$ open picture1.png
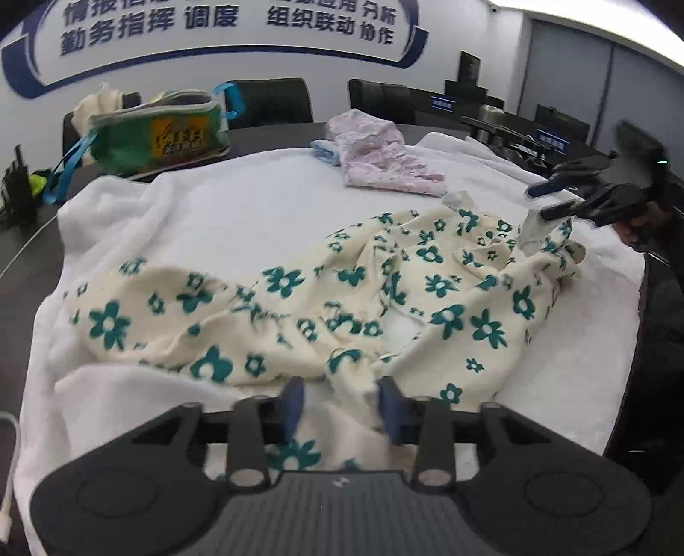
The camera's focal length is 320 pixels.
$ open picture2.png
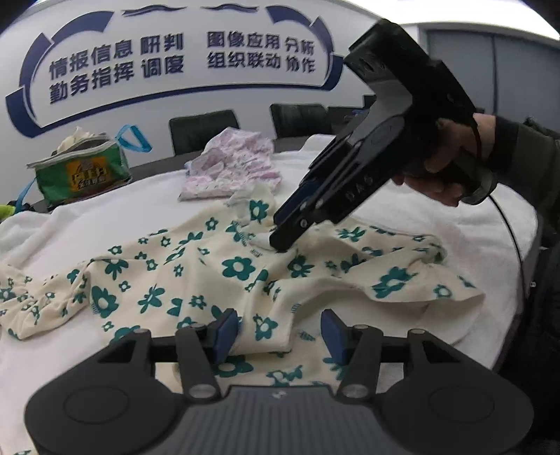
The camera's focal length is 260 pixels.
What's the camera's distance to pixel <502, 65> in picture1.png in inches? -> About 118.1 inches
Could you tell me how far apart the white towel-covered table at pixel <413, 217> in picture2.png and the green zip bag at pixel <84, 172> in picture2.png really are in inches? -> About 29.1 inches
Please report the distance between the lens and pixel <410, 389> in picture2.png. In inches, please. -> About 2.1 inches
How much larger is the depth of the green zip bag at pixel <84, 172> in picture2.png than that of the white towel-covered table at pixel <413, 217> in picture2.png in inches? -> About 7.7 inches
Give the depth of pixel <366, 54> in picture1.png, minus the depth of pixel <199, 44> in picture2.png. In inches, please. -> 19.5 inches
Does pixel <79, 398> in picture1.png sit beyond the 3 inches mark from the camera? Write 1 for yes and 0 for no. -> 1
